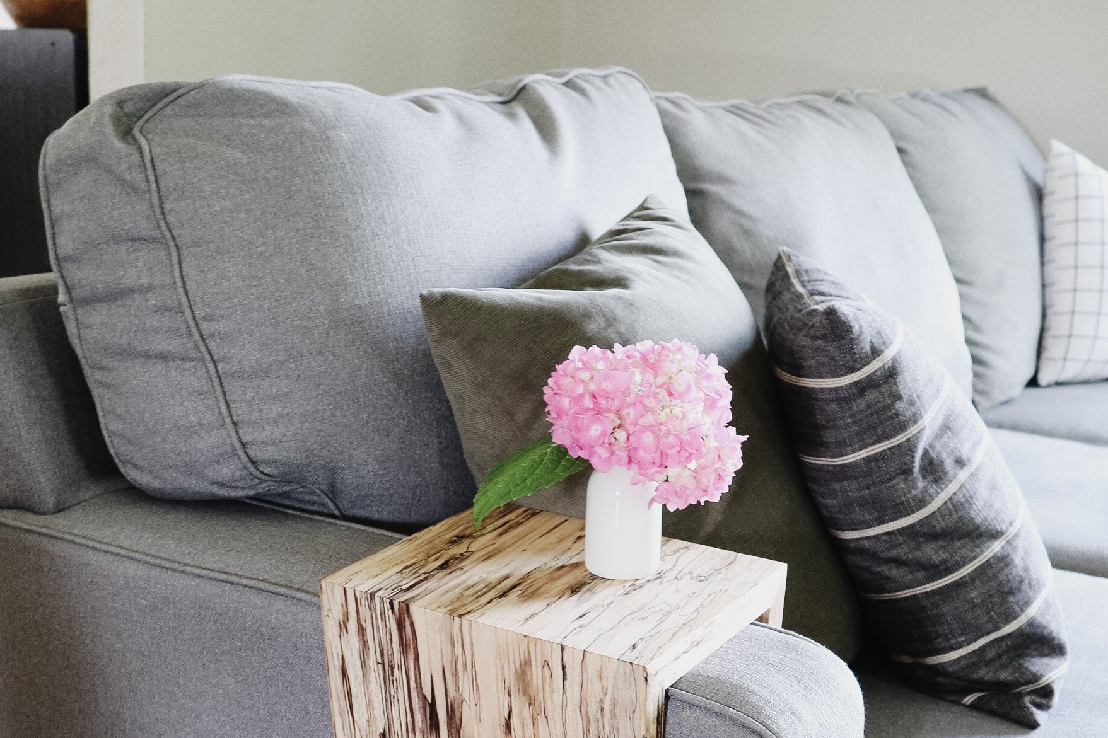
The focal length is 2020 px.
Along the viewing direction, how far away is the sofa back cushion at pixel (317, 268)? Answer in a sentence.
Seen from the camera, the sofa back cushion at pixel (317, 268) lies at a depth of 171.8 centimetres.

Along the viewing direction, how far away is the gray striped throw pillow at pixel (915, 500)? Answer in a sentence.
Seen from the camera, the gray striped throw pillow at pixel (915, 500) lies at a depth of 174.0 centimetres.

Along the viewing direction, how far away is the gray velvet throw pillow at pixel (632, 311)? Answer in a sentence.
Seen from the camera, the gray velvet throw pillow at pixel (632, 311) lies at a depth of 171.6 centimetres.

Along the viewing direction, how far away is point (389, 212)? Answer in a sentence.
Seen from the camera, point (389, 212) lies at a depth of 174.6 centimetres.

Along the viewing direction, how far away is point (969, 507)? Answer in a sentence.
Seen from the camera, point (969, 507) lies at a depth of 175.3 centimetres.

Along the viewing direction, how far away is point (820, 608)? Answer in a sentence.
Seen from the camera, point (820, 608) lies at a depth of 178.7 centimetres.

